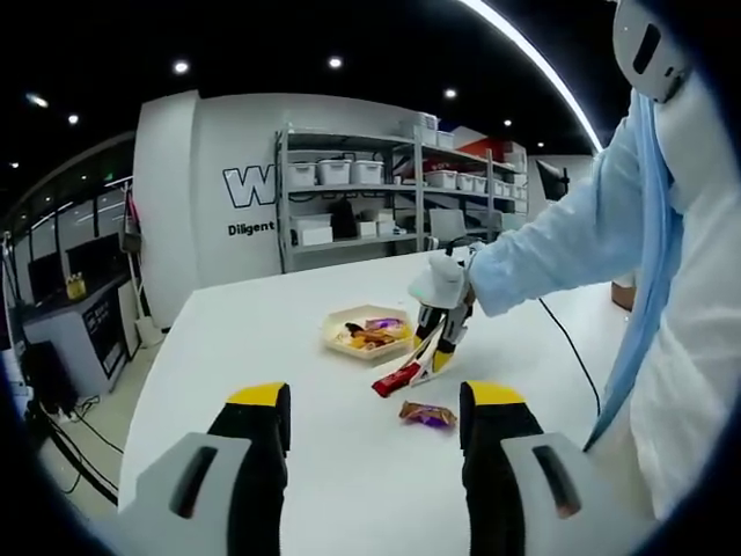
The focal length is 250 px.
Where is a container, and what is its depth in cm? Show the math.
Position in the image: (332, 170)
Edges: (318, 172), (349, 172)
Apparent size = 349 − 318 = 31 px
Real size ≈ 29.3 cm
Distance from the camera = focal length × real size / apparent size = 250 × 29.3 / 31 = 236.3 cm
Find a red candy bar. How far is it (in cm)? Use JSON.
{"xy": [400, 379], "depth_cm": 38.3}
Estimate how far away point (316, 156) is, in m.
2.636
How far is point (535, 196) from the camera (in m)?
4.265
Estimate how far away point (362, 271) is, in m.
1.131
